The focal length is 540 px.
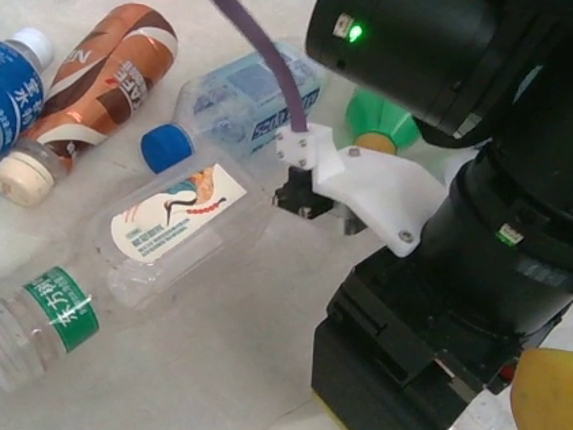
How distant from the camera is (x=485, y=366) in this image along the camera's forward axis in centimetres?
19.4

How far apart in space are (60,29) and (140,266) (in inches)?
10.82

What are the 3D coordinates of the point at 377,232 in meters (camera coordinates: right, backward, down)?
(0.036, -0.217, 0.006)

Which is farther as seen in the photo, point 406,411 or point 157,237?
point 157,237

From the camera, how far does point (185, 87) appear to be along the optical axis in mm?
352

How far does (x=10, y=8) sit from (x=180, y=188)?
273 millimetres

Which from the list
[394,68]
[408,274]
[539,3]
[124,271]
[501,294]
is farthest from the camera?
[124,271]

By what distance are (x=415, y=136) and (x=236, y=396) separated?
23.7 centimetres

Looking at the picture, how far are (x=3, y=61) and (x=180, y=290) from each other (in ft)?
0.567

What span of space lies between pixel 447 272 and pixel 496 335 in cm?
2.8

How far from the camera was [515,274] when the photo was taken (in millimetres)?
184

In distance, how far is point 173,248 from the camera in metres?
0.263

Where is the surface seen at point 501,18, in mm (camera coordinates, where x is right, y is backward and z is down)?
(62, -155, -57)

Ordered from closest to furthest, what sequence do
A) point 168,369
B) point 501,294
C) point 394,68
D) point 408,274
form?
point 394,68, point 501,294, point 408,274, point 168,369

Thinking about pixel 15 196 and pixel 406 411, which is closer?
pixel 406 411

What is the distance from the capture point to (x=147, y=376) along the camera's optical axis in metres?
0.280

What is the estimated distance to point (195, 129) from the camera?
341mm

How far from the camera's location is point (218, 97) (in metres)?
0.348

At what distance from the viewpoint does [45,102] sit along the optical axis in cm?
32.2

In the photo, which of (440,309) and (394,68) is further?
(440,309)

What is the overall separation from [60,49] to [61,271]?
237 mm

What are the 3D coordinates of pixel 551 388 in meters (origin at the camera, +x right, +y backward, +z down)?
(0.041, -0.088, 0.027)

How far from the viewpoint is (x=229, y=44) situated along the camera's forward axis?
0.480m
